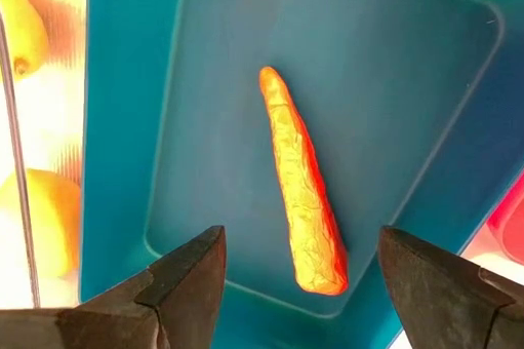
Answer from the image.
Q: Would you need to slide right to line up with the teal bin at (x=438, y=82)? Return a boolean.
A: True
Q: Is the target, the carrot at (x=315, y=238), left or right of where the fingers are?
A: Right
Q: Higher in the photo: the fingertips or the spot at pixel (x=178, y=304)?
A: The fingertips
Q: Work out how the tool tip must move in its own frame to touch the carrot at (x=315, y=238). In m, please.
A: 0.016 m to the right / 0.045 m down / 0.083 m forward
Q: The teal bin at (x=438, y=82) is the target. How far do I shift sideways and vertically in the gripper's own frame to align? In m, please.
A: 0.082 m to the right / 0.046 m up
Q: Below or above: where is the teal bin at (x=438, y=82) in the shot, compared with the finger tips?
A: Above
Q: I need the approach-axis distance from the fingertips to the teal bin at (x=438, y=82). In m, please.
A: 0.095 m
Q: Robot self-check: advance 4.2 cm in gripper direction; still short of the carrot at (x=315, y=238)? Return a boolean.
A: True
